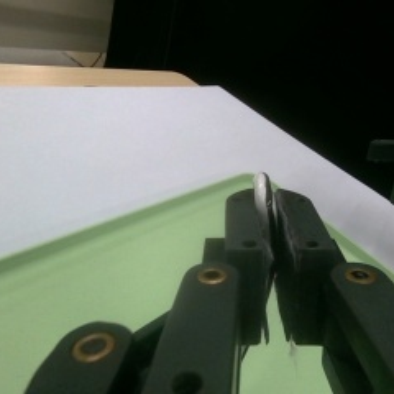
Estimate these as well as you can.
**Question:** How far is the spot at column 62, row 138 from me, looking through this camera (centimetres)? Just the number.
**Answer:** 36.7

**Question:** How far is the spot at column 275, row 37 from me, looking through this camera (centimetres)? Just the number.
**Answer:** 121.8

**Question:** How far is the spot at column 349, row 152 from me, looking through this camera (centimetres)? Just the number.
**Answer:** 115.2

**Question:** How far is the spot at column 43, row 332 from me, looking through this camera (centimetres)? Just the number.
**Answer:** 20.6

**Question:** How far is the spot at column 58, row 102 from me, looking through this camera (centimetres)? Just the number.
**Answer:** 42.0

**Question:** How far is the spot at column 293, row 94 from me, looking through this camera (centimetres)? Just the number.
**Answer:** 122.7

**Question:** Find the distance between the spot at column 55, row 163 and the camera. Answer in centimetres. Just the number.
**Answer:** 33.2

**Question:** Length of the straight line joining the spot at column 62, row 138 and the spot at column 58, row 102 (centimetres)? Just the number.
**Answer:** 7.6

